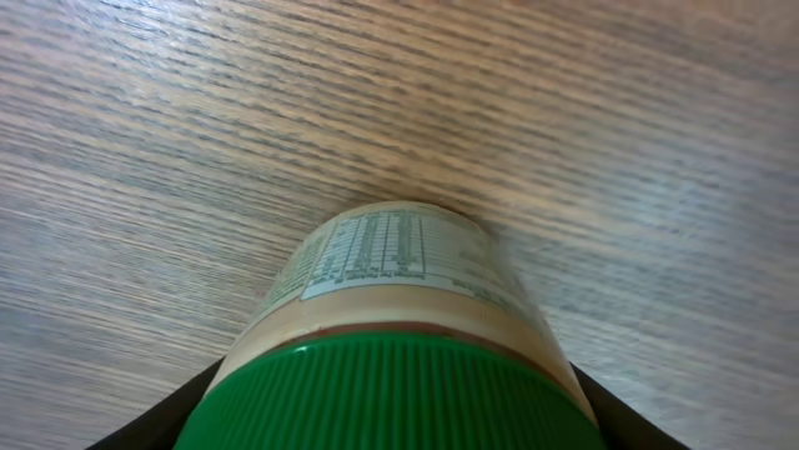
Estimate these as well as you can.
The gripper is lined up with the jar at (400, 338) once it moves 0.1cm right and 3.3cm up.
